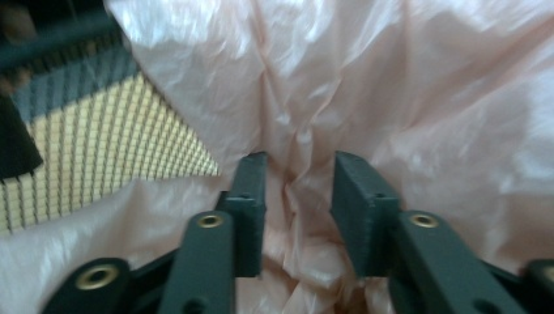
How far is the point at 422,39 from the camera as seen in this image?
0.08 m

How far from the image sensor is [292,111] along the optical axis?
9.7 cm

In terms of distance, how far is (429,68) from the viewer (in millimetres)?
85

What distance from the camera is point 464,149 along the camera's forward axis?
83 millimetres

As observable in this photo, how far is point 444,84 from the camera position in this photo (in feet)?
0.28

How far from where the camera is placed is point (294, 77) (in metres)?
0.09

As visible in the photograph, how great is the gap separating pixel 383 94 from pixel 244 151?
0.05m

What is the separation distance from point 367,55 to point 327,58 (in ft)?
0.04

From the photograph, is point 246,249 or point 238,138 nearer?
point 246,249

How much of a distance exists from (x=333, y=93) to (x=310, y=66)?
0.038 feet

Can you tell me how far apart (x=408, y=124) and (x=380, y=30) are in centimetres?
3.1

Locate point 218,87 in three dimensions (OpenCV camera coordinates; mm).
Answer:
(-19, -23, 94)

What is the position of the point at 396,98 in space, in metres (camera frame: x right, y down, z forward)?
(0.039, -0.019, 0.091)

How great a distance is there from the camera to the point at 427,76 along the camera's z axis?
0.09m

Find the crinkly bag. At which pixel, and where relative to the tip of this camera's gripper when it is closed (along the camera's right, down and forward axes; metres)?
[405, 84], offset (0.032, -0.029, -0.024)

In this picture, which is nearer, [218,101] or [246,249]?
[246,249]

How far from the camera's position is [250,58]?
92 mm
